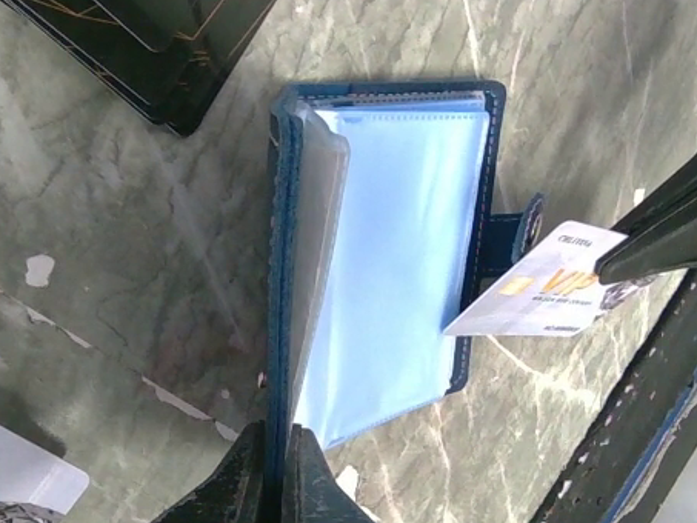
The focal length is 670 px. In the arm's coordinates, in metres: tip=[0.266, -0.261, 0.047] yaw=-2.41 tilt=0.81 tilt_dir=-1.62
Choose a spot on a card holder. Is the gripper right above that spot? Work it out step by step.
Card holder: at (391, 243)
Spot straight below the gripper: (202, 386)
Gap right in the picture ~ 0.057 m
Gap up in the picture ~ 0.035 m
Picture right, in the arm's axes = (cos(yaw), sin(yaw)) = (cos(-2.41), sin(-2.41)) = (-0.744, -0.668)
Picture up, in the arm's axes = (-sin(yaw), cos(yaw)) = (0.668, -0.744)
Move = gap right * picture right + gap up * picture up = 0.057 * (-0.744, -0.668) + 0.035 * (0.668, -0.744) = (-0.019, -0.064) m
Goal = tip + move = (0.266, -0.261) + (-0.019, -0.064) = (0.247, -0.325) m
Length of the move = sqrt((-0.019)**2 + (-0.064)**2) = 0.067 m
Lined up (within 0.02 m)? 0.067 >= 0.02, so no
